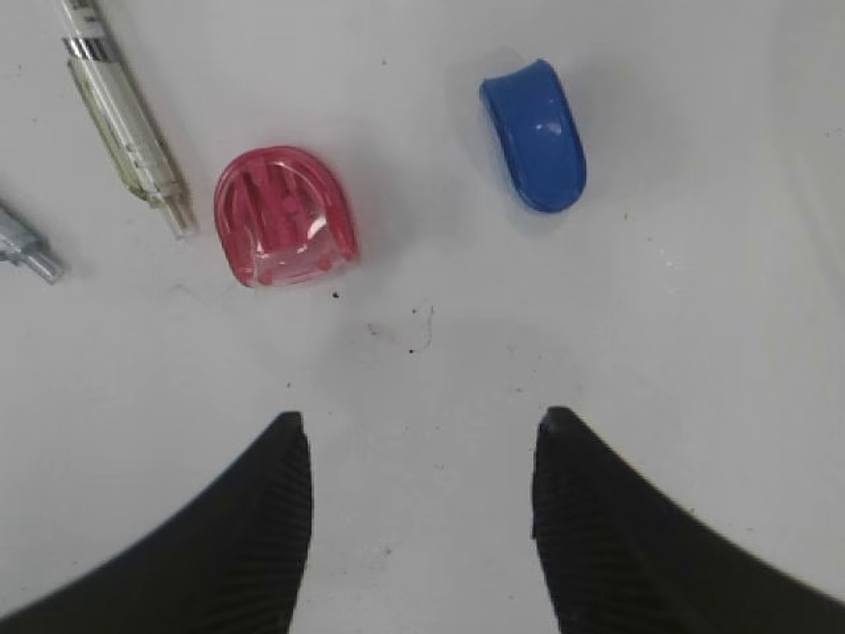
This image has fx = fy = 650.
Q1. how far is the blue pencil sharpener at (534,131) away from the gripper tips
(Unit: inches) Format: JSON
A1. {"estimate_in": 3.2}

